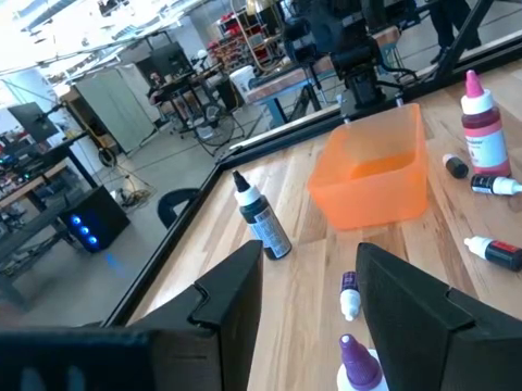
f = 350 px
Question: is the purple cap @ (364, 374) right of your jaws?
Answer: Yes

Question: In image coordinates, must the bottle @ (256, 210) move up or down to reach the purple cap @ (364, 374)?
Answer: down

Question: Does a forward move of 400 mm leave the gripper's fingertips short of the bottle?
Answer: No

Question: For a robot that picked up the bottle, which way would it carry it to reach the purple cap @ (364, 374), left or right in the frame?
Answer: right

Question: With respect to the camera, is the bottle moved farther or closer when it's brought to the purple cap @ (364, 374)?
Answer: closer

